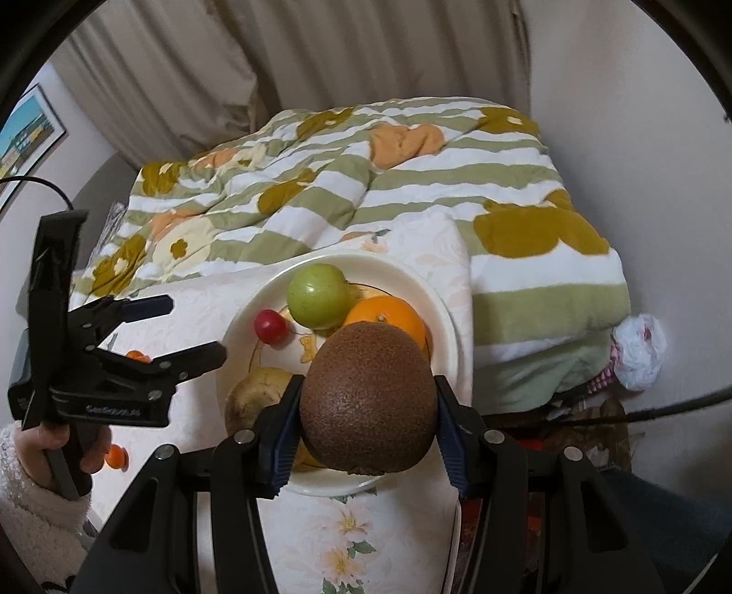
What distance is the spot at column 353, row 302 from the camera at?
Roughly 9.0 in from the viewpoint.
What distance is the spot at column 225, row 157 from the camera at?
Roughly 34.2 in from the viewpoint.
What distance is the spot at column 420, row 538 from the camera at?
Roughly 5.7 in from the viewpoint.
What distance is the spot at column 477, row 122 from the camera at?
Roughly 25.5 in from the viewpoint.
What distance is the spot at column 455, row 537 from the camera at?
Roughly 5.2 in from the viewpoint.
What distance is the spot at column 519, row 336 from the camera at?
Roughly 13.7 in from the viewpoint.
